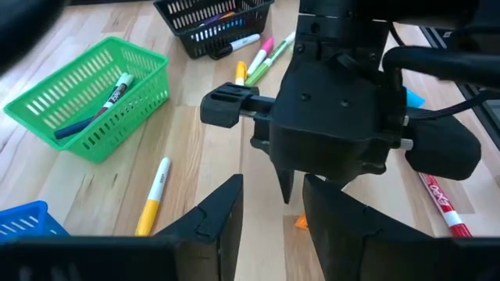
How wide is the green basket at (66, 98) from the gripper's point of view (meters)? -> roughly 0.15 meters
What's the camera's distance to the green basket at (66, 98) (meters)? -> About 0.32 meters from the camera.
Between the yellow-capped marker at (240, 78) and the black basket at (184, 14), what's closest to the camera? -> The yellow-capped marker is closer to the camera.
